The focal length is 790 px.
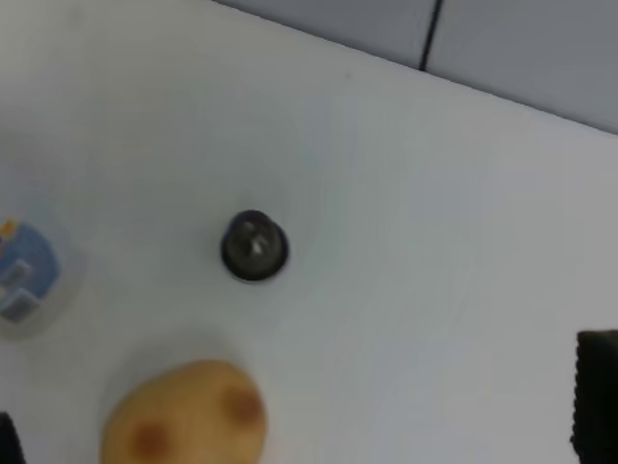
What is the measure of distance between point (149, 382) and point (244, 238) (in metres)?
0.082

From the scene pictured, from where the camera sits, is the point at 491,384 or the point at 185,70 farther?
the point at 185,70

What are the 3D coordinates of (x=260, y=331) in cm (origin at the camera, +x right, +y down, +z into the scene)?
(-2.4, 5.0, 39.8)

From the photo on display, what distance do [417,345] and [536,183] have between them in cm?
11.2

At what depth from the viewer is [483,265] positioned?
41.3cm

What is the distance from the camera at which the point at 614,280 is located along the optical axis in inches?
16.19

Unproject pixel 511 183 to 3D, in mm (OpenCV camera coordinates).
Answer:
(109, -26, 429)

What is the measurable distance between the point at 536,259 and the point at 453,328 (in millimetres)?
59

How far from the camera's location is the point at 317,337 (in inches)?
15.66

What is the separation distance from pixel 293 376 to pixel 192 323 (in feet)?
0.189

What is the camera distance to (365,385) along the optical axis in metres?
0.390

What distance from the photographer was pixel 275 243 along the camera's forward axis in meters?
0.391

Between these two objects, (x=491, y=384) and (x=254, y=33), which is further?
(x=254, y=33)

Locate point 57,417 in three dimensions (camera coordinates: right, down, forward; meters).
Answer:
(-0.120, 0.088, 0.381)

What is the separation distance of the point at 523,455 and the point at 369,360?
86 millimetres

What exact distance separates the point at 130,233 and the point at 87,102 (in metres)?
0.080

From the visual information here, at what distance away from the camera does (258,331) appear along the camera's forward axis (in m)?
0.398

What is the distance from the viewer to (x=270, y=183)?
1.397 feet

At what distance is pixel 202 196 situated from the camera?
42.2cm

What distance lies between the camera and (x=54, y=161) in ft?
1.400

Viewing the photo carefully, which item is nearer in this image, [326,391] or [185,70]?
[326,391]
